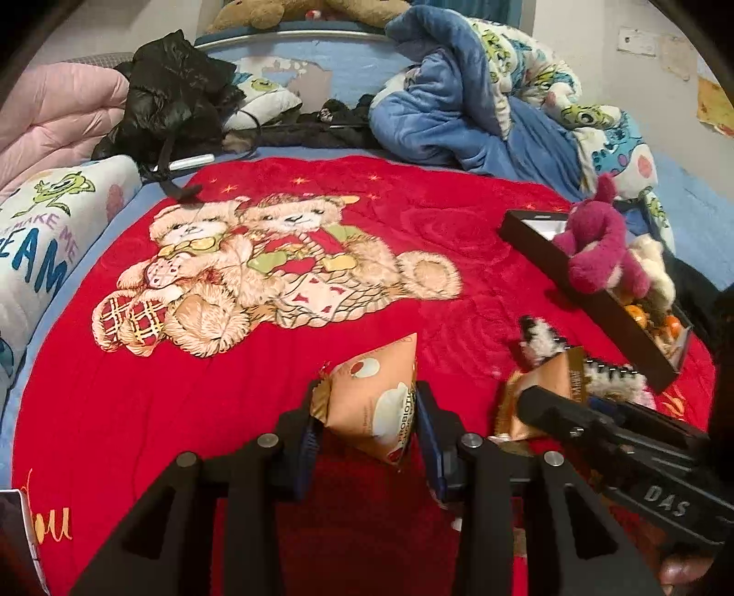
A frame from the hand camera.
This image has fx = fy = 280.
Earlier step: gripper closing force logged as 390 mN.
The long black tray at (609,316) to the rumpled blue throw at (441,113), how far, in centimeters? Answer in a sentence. The distance is about 66.9cm.
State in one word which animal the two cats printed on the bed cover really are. Bears
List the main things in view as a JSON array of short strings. ["gripper", "snack packets", "red blanket", "blue bedding", "black puffy jacket", "pink puffy item", "pillow", "dark tray", "plush toys"]
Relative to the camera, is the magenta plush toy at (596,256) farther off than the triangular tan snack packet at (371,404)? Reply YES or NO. YES
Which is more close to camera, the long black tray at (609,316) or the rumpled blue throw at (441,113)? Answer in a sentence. The long black tray is nearer the lens.
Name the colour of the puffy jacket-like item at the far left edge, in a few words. Pale pink
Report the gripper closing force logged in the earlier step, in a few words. 390 mN
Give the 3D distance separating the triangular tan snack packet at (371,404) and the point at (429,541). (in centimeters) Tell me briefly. 8.4cm
